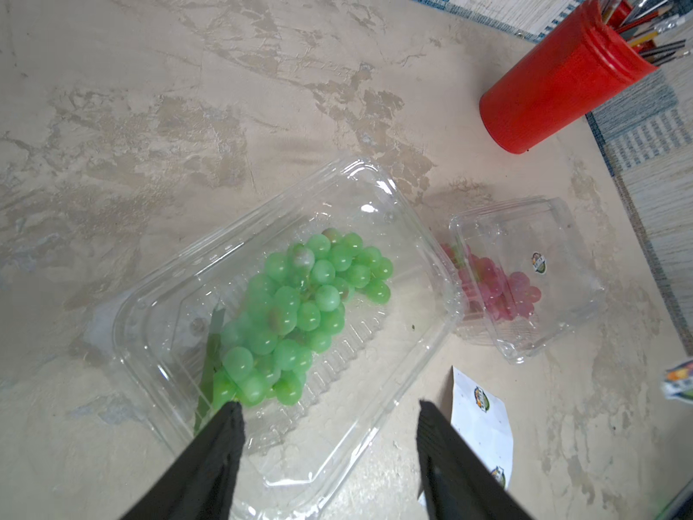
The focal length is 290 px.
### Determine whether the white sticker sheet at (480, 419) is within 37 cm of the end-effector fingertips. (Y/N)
Y.

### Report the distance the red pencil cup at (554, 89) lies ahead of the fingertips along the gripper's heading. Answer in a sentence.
In the pointing direction, the distance still to close between the jaws and the red pencil cup at (554, 89) is 338 mm.

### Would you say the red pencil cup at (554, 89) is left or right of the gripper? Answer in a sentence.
To line up with the red pencil cup at (554, 89), the gripper must shift right.

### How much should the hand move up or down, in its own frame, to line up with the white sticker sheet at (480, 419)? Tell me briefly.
Shift 177 mm down.

